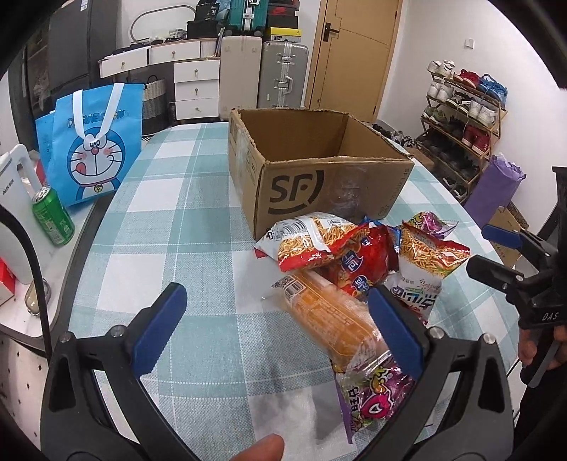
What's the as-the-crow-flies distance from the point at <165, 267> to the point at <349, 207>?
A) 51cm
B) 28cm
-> B
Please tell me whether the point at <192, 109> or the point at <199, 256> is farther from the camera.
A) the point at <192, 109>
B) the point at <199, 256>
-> A
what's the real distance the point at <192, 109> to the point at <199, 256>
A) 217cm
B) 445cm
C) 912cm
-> A
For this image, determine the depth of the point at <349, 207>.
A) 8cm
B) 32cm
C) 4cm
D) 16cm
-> B
